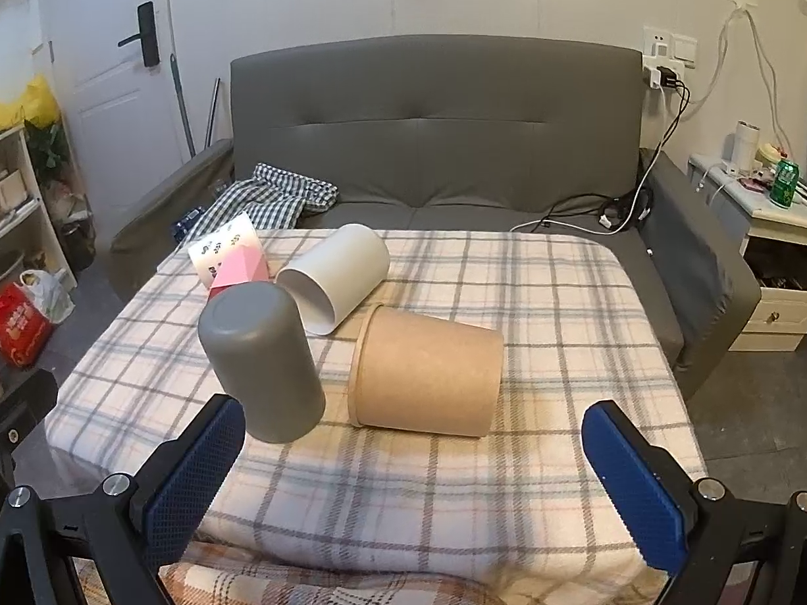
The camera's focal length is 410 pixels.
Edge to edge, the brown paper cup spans 86 mm.
